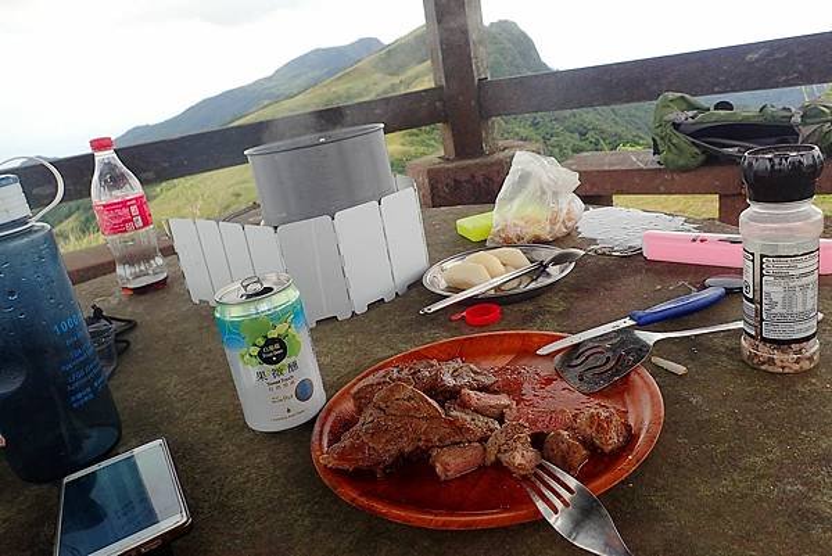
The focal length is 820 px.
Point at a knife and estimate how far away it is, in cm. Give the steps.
Location: (644, 316)
Edge pixels: (537, 351), (724, 291)
Size in pixels = sqrt((724 - 537)**2 + (351 - 291)**2) = 196 px
Physical size ~ 17.0 cm
Distance = focal length * physical size / size in pixels = 820 * 17.0 / 196 = 71.1 cm
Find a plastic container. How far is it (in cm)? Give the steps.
Location: (781, 257)
Edge pixels: (781, 370), (784, 146)
Size in pixels = sqrt((784 - 781)**2 + (370 - 146)**2) = 224 px
Physical size ~ 15.9 cm
Distance = focal length * physical size / size in pixels = 820 * 15.9 / 224 = 58.2 cm
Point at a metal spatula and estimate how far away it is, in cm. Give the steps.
Location: (616, 355)
Edge pixels: (558, 372), (741, 320)
Size in pixels = sqrt((741 - 558)**2 + (372 - 320)**2) = 190 px
Physical size ~ 14.6 cm
Distance = focal length * physical size / size in pixels = 820 * 14.6 / 190 = 63.0 cm
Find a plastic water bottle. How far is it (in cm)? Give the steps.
Location: (125, 222)
Edge pixels: (99, 137), (147, 290)
Size in pixels = sqrt((147 - 99)**2 + (290 - 137)**2) = 160 px
Physical size ~ 21.0 cm
Distance = focal length * physical size / size in pixels = 820 * 21.0 / 160 = 107.6 cm
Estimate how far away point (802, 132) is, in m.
1.354
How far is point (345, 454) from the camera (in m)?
0.542
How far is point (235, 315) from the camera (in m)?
0.593
